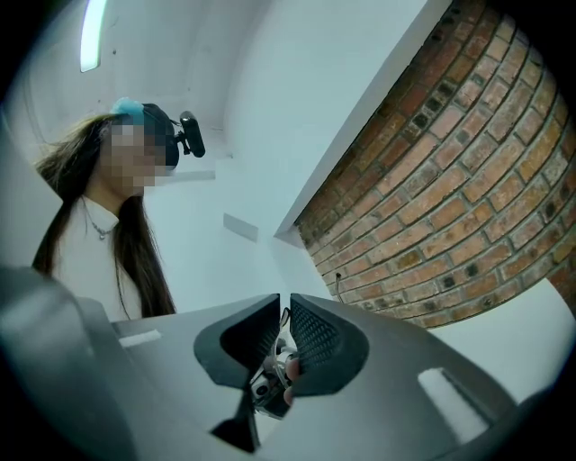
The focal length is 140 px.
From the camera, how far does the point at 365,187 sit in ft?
1.404

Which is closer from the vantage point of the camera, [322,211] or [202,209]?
[322,211]

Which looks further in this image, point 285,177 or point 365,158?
point 285,177

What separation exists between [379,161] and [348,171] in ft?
0.398

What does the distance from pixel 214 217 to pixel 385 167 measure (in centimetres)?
85.7

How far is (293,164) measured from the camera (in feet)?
1.567

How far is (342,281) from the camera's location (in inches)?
22.82

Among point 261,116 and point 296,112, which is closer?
point 296,112

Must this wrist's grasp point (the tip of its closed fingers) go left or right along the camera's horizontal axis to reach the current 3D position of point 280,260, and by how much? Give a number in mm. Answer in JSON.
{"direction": "left", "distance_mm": 41}

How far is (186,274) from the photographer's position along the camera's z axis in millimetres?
547

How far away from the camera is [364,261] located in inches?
18.79

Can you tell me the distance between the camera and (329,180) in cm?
54.8

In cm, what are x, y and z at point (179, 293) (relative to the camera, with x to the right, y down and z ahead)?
(-50.8, 29.8, 48.9)

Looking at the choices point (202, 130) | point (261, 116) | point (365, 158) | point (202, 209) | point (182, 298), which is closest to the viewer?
point (365, 158)

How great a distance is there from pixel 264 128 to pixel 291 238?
2.004 ft

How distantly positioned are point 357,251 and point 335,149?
379mm

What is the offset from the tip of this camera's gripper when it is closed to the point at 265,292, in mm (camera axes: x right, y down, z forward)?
(-108, 258, 515)

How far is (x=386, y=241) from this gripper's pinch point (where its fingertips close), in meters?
0.440

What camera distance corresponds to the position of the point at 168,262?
0.535m

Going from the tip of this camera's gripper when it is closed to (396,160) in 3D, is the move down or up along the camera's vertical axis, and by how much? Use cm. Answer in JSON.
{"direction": "up", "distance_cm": 25.9}

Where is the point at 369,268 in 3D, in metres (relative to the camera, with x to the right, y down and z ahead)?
(0.303, 0.153, 0.461)

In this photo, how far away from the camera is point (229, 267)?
635 millimetres

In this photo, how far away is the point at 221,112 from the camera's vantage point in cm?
116.9

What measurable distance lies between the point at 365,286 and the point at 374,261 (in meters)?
0.122

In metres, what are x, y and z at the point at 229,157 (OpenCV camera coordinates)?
(-0.528, -0.634, 1.062)

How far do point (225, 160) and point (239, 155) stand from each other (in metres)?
0.176

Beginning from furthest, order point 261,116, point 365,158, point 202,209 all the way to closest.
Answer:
point 202,209 > point 261,116 > point 365,158
